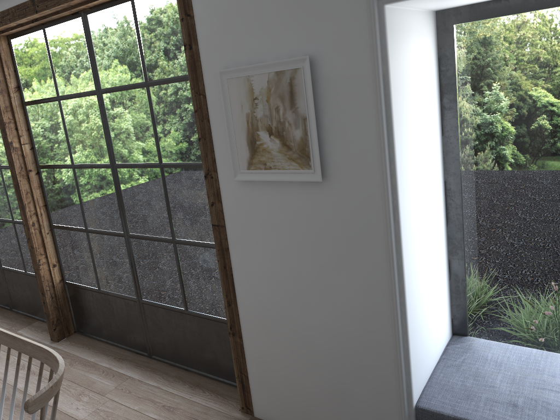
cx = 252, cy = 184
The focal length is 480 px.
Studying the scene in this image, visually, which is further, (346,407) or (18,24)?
(18,24)

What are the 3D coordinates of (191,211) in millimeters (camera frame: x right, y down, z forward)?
(-319, 147, 2556)

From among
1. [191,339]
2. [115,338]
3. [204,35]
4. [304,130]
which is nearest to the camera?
[304,130]

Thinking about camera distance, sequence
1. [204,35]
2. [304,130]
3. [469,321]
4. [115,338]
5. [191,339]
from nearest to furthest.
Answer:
[304,130] → [204,35] → [469,321] → [191,339] → [115,338]

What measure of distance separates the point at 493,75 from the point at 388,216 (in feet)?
2.57

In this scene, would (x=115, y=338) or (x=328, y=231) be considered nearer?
(x=328, y=231)

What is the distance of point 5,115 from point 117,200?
1.02m

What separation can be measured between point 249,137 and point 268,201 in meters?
0.28

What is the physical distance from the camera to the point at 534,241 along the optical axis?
2.04 meters

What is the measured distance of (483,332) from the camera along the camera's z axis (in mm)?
2261

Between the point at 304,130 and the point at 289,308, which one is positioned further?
the point at 289,308

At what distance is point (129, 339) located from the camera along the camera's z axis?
3.20 meters

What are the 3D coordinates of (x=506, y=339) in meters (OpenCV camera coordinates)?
(1.16, 0.71, 2.20)

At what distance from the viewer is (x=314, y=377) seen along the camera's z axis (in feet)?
7.03

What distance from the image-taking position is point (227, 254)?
7.44 ft

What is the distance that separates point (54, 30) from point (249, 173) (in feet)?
5.45

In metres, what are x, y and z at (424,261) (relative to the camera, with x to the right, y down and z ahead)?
(0.71, 0.32, 1.97)

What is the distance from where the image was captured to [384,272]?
1815mm

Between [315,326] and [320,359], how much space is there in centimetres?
15

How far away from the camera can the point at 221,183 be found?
7.17 feet

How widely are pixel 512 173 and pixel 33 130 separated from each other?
287 cm

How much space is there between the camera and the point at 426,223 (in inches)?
77.9

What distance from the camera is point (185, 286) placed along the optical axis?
8.97 ft
